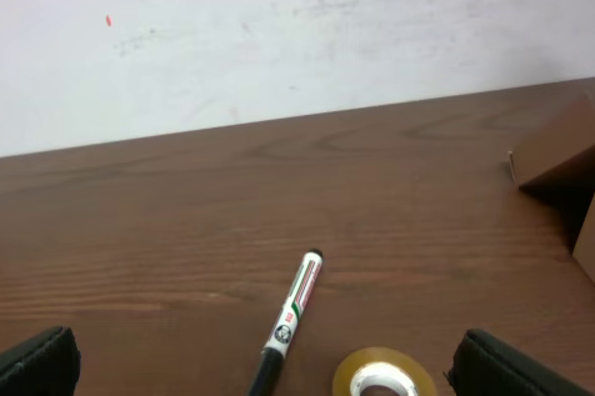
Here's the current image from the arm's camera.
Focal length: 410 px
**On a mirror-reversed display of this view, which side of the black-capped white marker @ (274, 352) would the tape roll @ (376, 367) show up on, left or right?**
left

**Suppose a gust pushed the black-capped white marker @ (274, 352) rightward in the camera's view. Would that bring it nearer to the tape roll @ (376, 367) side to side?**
yes

